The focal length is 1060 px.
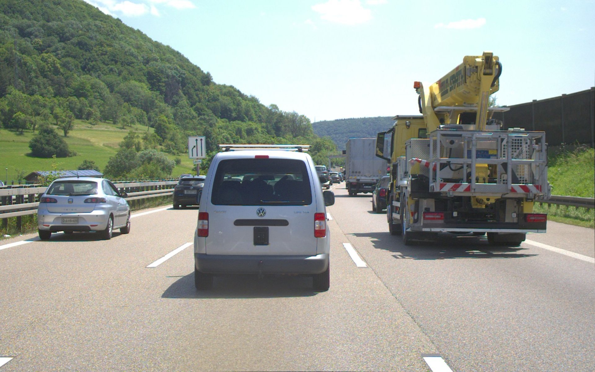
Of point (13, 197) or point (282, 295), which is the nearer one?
point (282, 295)

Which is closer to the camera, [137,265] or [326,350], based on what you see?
[326,350]

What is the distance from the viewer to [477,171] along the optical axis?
70.3 feet

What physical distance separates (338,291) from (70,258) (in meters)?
6.73

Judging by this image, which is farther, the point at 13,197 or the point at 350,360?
the point at 13,197

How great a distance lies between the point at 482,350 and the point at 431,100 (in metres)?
17.3

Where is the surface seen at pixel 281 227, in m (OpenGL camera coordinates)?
(-0.17, -0.54, -12.84)

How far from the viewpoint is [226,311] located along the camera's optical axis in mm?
11731

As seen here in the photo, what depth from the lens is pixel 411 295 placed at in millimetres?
13163

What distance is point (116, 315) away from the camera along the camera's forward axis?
37.5 ft

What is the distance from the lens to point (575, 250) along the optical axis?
20.7 meters

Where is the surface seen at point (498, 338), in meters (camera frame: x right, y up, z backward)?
(1.88, -1.43, -9.80)

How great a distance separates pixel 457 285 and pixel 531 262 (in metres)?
4.06

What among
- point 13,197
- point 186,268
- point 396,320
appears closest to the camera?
point 396,320

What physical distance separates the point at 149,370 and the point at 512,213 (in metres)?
14.2

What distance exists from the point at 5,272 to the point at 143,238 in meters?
8.39

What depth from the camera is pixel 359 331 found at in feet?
33.7

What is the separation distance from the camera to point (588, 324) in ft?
35.1

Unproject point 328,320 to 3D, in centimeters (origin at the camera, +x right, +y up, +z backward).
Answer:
(35, -143, -1108)

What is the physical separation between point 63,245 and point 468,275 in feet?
31.6

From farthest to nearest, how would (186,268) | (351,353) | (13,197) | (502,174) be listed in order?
(13,197) > (502,174) > (186,268) > (351,353)

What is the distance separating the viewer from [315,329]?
10389 millimetres

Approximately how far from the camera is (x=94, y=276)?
1554cm
